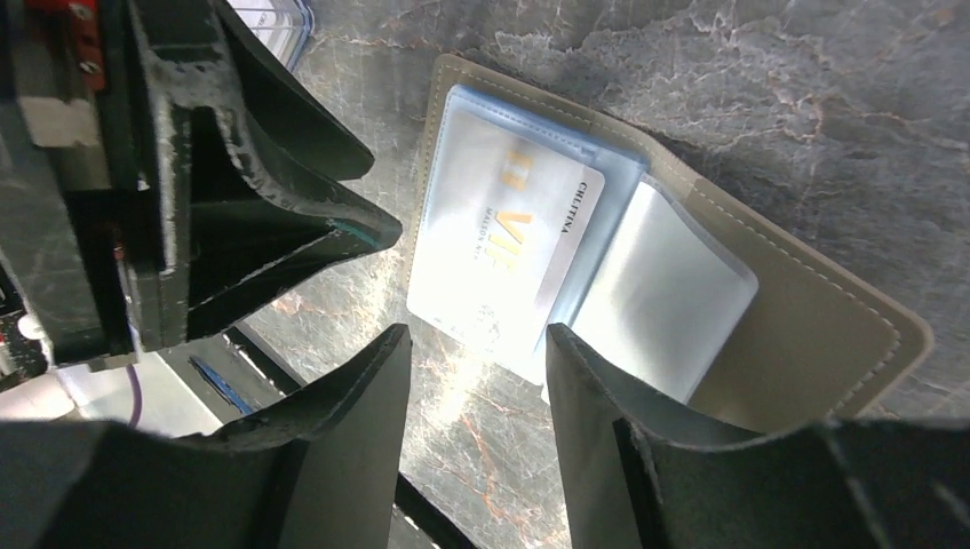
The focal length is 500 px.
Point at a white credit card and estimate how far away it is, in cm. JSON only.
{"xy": [514, 195], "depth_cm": 16.0}
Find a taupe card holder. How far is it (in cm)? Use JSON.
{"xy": [826, 342], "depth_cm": 13.7}
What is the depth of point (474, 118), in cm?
15.6
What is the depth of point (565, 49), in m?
0.149
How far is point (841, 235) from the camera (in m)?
0.126
